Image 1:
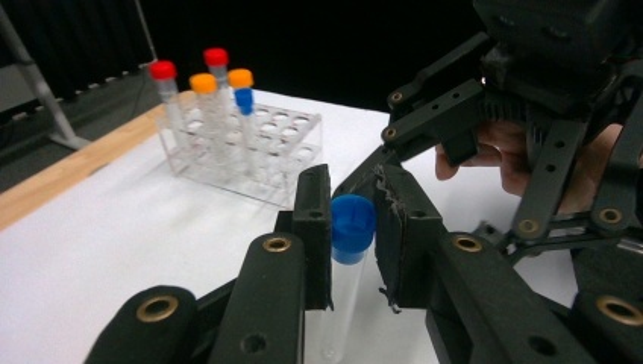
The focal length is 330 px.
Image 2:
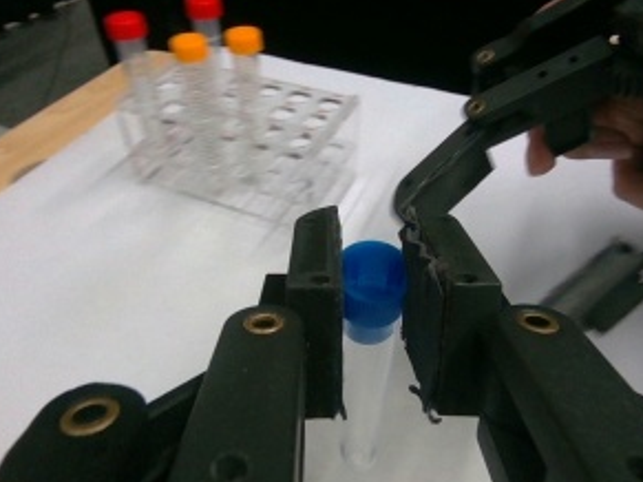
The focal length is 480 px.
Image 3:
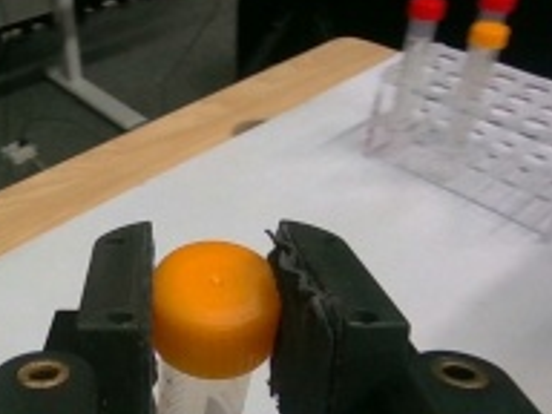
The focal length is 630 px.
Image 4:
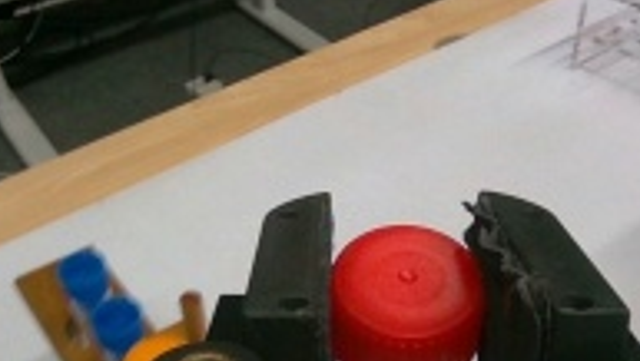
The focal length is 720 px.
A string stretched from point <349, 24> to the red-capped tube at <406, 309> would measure 78 inches.
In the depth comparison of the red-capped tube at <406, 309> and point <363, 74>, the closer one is the red-capped tube at <406, 309>.
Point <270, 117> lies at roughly 23 inches from the camera.
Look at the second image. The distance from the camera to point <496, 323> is 3 inches.
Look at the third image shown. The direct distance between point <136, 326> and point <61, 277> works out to 14 inches.
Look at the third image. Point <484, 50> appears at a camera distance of 18 inches.
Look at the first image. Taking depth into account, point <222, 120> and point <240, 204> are 3 inches apart.
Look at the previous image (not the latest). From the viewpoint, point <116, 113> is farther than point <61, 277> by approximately 54 inches.
